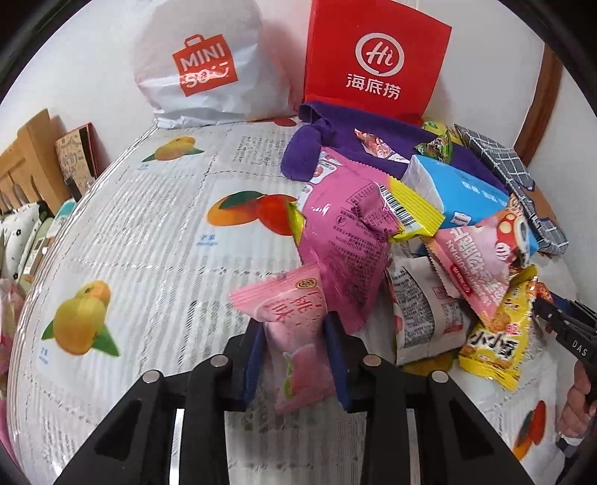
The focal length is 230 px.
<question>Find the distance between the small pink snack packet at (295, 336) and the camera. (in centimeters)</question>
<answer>10.2 centimeters</answer>
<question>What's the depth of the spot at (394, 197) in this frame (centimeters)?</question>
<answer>12.0 centimeters</answer>
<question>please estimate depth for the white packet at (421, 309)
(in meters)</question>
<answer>0.123 meters</answer>
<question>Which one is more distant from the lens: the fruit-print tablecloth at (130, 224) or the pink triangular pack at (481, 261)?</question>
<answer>The fruit-print tablecloth</answer>
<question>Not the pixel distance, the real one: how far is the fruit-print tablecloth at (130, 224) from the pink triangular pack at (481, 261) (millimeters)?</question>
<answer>273 millimeters</answer>
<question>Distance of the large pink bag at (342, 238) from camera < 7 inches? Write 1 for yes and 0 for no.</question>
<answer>1</answer>
